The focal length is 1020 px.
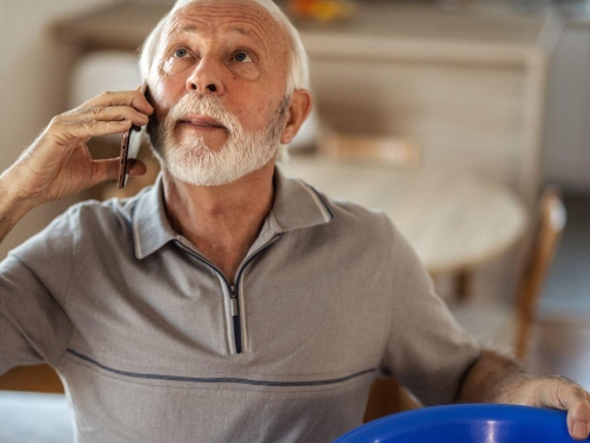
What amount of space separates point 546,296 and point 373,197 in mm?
1709

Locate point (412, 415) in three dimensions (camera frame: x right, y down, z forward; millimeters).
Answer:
(142, 235, 1236)

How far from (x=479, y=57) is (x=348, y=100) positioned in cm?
57

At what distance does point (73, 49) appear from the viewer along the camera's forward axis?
14.0ft

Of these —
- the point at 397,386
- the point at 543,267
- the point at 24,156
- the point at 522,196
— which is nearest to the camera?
the point at 24,156

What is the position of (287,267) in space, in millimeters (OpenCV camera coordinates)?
(-10, 67, 1462)

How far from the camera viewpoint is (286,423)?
1.41 m

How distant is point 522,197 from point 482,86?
463 mm

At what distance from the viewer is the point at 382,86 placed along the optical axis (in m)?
4.15

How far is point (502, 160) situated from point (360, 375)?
2.76 m

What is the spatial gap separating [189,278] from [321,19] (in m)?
3.00

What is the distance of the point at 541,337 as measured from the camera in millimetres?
4129

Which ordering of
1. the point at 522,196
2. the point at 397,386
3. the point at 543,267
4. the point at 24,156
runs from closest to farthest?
the point at 24,156, the point at 397,386, the point at 543,267, the point at 522,196

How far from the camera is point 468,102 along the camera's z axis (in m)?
4.06

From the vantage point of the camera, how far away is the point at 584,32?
222 inches

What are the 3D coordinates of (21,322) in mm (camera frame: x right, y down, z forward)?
(-379, 140, 1394)

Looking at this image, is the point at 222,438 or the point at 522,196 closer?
the point at 222,438

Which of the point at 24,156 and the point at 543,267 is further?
the point at 543,267

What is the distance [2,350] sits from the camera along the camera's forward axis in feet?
4.54

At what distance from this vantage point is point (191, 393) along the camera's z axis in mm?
1378

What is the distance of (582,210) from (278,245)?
175 inches

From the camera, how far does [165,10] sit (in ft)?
14.8

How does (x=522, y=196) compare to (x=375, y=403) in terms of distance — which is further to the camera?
(x=522, y=196)
